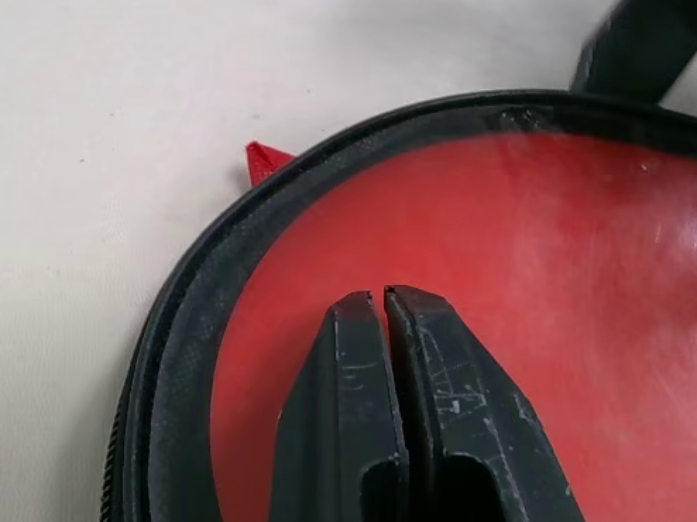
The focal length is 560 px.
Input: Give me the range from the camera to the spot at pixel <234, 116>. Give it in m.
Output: The spot at pixel <234, 116> sits about 0.166 m away.
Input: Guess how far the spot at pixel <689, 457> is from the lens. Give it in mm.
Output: Its depth is about 105 mm.
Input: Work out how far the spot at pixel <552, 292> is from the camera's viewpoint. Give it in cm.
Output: 12.4 cm.
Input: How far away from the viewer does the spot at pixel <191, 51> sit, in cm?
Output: Roughly 18.3 cm.
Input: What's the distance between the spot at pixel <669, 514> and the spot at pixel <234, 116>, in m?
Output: My estimate is 0.142 m.
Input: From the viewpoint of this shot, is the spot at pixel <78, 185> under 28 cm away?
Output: yes
